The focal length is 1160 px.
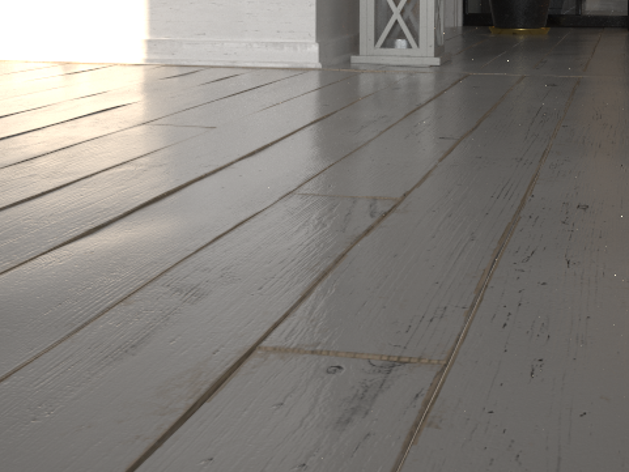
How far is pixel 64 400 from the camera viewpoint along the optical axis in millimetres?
849

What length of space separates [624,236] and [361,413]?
61 centimetres

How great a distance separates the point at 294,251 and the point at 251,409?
44 centimetres

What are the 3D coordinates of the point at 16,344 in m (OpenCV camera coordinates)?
(-0.24, 0.09, 0.98)

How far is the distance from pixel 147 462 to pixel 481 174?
105 centimetres

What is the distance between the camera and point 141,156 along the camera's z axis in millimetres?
1883

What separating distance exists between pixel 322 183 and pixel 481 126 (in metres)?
0.68

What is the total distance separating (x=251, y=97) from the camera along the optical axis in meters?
2.71

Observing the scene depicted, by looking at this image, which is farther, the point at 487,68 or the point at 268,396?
the point at 487,68

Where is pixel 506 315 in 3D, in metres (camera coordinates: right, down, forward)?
(0.17, 0.07, 1.02)

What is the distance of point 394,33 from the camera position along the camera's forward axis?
143 inches

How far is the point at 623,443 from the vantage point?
0.75 m

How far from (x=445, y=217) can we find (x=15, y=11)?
2.64 metres

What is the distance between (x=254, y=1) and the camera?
3.49 metres

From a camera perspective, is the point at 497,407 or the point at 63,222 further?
the point at 63,222

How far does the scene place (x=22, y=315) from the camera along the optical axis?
3.43 ft

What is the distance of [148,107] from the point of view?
98.6 inches

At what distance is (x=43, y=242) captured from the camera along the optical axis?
132 cm

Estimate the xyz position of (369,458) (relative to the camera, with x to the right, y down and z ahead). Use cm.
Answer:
(3, 14, 74)

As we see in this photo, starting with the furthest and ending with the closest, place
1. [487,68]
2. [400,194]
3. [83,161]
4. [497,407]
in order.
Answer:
[487,68]
[83,161]
[400,194]
[497,407]

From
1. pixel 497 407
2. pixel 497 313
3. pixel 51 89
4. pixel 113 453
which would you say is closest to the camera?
pixel 113 453

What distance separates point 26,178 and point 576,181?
2.58 ft
